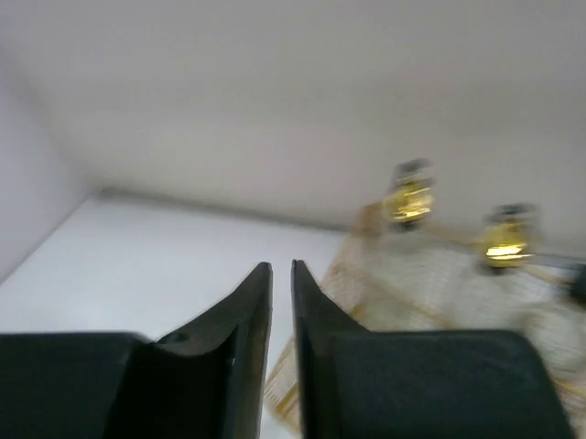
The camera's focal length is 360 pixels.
distance the surface at 48,258 to the surface at 211,177 (mm) = 389
nearer item, the surface at 383,260 vs the surface at 48,258 = surface at 383,260
measured depth of the surface at 319,185 (mm) = 653
